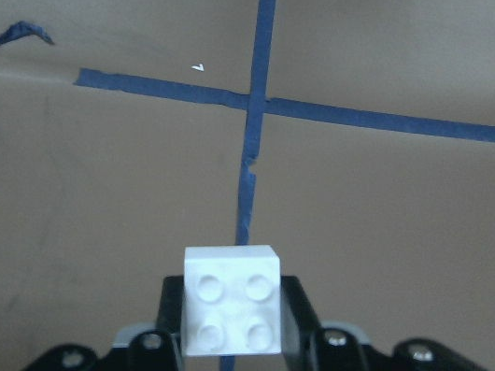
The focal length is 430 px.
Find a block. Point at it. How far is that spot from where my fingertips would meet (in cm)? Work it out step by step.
Where the fingertips would meet: at (230, 303), depth ≈ 16.0 cm
Block: at (231, 310), depth ≈ 13.9 cm
Ahead = object depth - fingertip depth = 13.9 - 16.0 = -2.1 cm
Right of the fingertips ≈ -0.1 cm
Down from the fingertips ≈ -0.5 cm
Distance = √(ahead² + right² + down²) = √((-2.1)² + (-0.1)² + (-0.5)²) = 2.2 cm
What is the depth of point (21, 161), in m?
0.24
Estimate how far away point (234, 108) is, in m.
0.26
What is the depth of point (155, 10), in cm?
25.2
